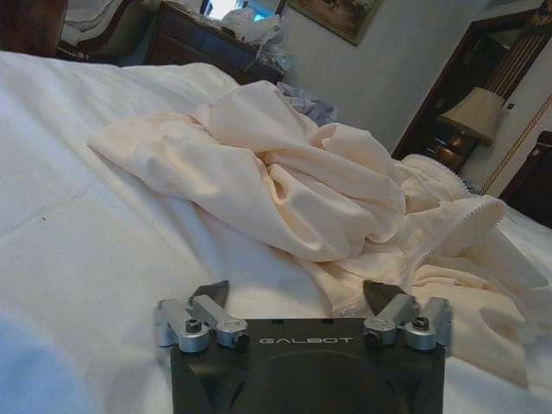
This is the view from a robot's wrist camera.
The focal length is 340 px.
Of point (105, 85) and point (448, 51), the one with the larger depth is point (448, 51).
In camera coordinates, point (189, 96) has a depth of 0.6 m.
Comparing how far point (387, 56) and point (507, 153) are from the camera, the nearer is point (507, 153).
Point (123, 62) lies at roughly 3.2 m from the camera.
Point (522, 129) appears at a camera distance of 2.4 m.
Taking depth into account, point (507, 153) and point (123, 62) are 3.4 m apart.
